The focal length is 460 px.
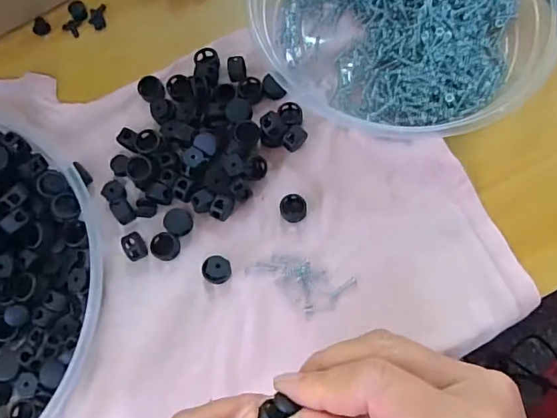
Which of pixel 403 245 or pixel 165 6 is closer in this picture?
pixel 403 245

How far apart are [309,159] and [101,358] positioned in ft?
0.595

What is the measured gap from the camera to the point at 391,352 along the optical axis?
185mm

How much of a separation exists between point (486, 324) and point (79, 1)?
0.368 m

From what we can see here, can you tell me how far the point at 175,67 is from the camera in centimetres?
33.0

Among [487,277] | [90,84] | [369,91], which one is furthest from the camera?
[90,84]

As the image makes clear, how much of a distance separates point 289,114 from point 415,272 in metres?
0.135

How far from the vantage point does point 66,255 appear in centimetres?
29.1

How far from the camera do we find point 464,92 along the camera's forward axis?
0.299 metres

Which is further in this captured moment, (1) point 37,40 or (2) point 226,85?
(1) point 37,40

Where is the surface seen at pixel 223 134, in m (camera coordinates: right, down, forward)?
(-0.036, -0.048, 0.302)

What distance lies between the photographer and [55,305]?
27.9 centimetres

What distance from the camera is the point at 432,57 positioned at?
0.990 feet

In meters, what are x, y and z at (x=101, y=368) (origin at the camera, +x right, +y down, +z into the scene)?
(-0.107, 0.097, 0.284)

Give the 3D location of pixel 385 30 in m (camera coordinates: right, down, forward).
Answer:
(0.075, -0.124, 0.318)

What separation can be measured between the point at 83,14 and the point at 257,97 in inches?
6.13

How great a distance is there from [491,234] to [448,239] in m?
0.028

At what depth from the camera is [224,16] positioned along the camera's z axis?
1.183ft

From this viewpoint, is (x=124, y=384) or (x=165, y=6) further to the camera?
(x=165, y=6)

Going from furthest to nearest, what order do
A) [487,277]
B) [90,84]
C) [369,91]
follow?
[90,84]
[369,91]
[487,277]

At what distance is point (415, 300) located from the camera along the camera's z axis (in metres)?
0.281

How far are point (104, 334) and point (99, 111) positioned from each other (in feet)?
0.497

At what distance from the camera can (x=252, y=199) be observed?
12.01 inches
